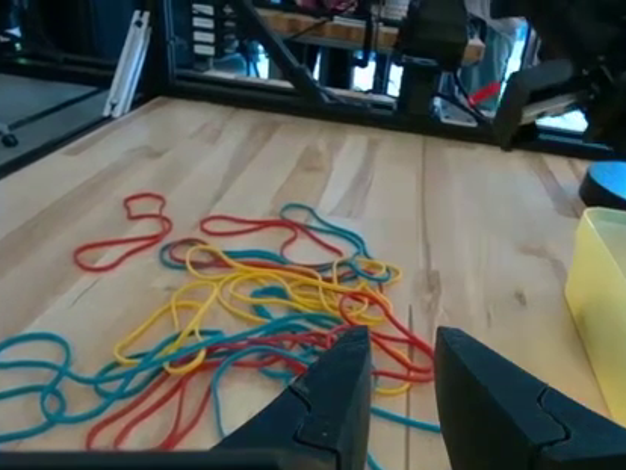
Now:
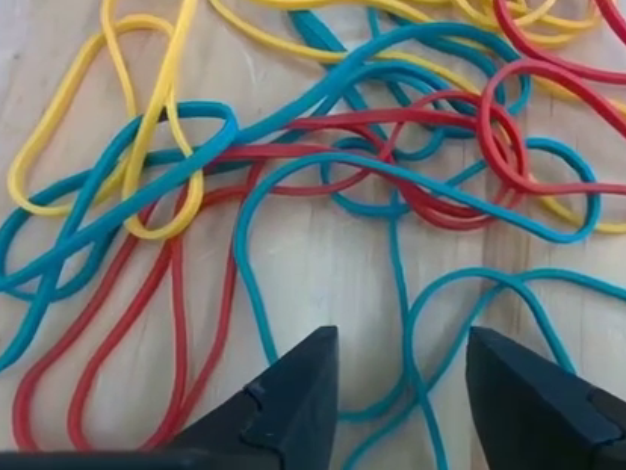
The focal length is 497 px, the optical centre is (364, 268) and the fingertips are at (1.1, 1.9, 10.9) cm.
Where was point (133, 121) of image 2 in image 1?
[177, 333]
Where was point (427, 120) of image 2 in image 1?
[304, 341]
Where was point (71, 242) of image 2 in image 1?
[140, 368]
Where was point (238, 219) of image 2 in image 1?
[217, 371]
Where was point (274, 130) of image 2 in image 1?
[240, 339]
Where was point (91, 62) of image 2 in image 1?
[162, 314]
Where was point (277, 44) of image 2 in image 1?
[245, 316]
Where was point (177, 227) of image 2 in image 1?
[187, 369]
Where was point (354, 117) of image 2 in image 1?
[274, 338]
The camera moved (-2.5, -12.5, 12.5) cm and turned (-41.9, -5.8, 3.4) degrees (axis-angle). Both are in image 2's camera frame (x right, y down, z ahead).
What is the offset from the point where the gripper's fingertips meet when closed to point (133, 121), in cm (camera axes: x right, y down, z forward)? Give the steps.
In image 1: (177, 333)
Lens distortion: small
Corrected for the turn = (177, 333) rotated by (41.9, 5.8, -3.4) degrees = (198, -55)
Shift in y = -55 - 121 = -176 px
Pixels from centre = -55 - 268 = -323 px
Depth = (focal length * move down - pixels from centre * move ahead) / shift = (497 * (-12.5) - (-323) * 12.5) / (-176) = (-6212.5 - (-4037.5)) / (-176) = -2175 / (-176) = 12.4 cm
Right of the camera = (x - centre x) * depth / focal length = (133 - 364) * 12.4 / 497 = -5.8 cm
Down from the camera = (y - centre y) * depth / focal length = (121 - 268) * 12.4 / 497 = -3.7 cm
Offset = (right, down, depth) - fingertips = (-5.8, -3.7, 12.4) - (1.1, 1.9, 10.9) = (-6.9, -5.6, 1.5) cm
Between the fingers? no
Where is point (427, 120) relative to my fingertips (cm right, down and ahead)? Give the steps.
In image 1: (304, 341)
Lens distortion: small
Corrected for the turn = (304, 341) rotated by (41.9, 5.8, -3.4) degrees = (343, -58)
Shift in y = -58 - 120 = -178 px
Pixels from centre = -58 - 268 = -326 px
Depth = (focal length * move down - pixels from centre * move ahead) / shift = (497 * (-12.5) - (-326) * 12.5) / (-178) = (-6212.5 - (-4075)) / (-178) = -2137.5 / (-178) = 12.0 cm
Right of the camera = (x - centre x) * depth / focal length = (427 - 364) * 12.0 / 497 = 1.5 cm
Down from the camera = (y - centre y) * depth / focal length = (120 - 268) * 12.0 / 497 = -3.6 cm
Offset = (right, down, depth) - fingertips = (1.5, -3.6, 12.0) - (1.1, 1.9, 10.9) = (0.4, -5.5, 1.1) cm
Between the fingers? no
